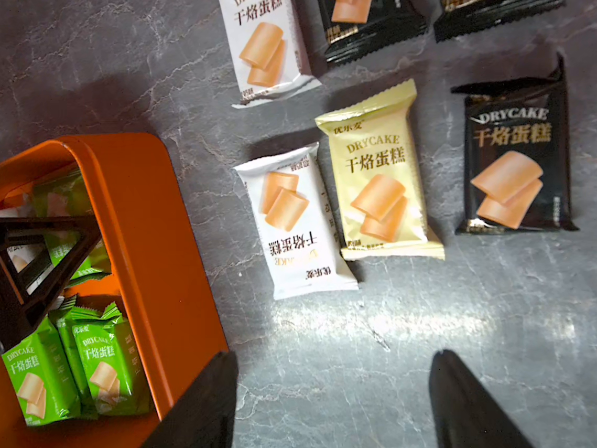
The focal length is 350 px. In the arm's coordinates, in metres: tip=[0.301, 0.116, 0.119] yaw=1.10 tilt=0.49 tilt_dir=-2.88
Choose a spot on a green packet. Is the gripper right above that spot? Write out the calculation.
Green packet: at (102, 333)
Where the gripper would land: (394, 255)
Gap right in the image ≈ -0.206 m
Gap up in the image ≈ -0.076 m
Image right, in the arm's axes = (cos(yaw), sin(yaw)) = (cos(1.10), sin(1.10)) = (0.454, 0.891)
Image up, in the arm's axes = (-sin(yaw), cos(yaw)) = (-0.891, 0.454)
Move = gap right × image right + gap up × image up = -0.206 × (0.454, 0.891) + (-0.076) × (-0.891, 0.454) = (-0.026, -0.218) m
New position = tip + move = (0.301, 0.116) + (-0.026, -0.218) = (0.275, -0.102) m
Distance to move = √((-0.026)² + (-0.218)²) = 0.220 m
Lined up (within 0.02 m)? 0.220 ≥ 0.02, so no
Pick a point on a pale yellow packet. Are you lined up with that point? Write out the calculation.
Pale yellow packet: at (375, 165)
Where the gripper would land: (394, 255)
Gap right in the image ≈ -0.010 m
Gap up in the image ≈ 0.046 m
Image right, in the arm's axes = (cos(yaw), sin(yaw)) = (cos(1.10), sin(1.10)) = (0.454, 0.891)
Image up, in the arm's axes = (-sin(yaw), cos(yaw)) = (-0.891, 0.454)
Move = gap right × image right + gap up × image up = -0.010 × (0.454, 0.891) + 0.046 × (-0.891, 0.454) = (-0.046, 0.012) m
New position = tip + move = (0.301, 0.116) + (-0.046, 0.012) = (0.255, 0.128) m
Distance to move = √((-0.046)² + 0.012²) = 0.048 m
Lined up (within 0.02 m)? 0.048 ≥ 0.02, so no
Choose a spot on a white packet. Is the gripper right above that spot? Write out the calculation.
White packet: at (309, 268)
Where the gripper would land: (394, 255)
Gap right in the image ≈ -0.048 m
Gap up in the image ≈ -0.012 m
Image right, in the arm's axes = (cos(yaw), sin(yaw)) = (cos(1.10), sin(1.10)) = (0.454, 0.891)
Image up, in the arm's axes = (-sin(yaw), cos(yaw)) = (-0.891, 0.454)
Move = gap right × image right + gap up × image up = -0.048 × (0.454, 0.891) + (-0.012) × (-0.891, 0.454) = (-0.011, -0.048) m
New position = tip + move = (0.301, 0.116) + (-0.011, -0.048) = (0.290, 0.068) m
Distance to move = √((-0.011)² + (-0.048)²) = 0.049 m
Lined up (within 0.02 m)? 0.049 ≥ 0.02, so no
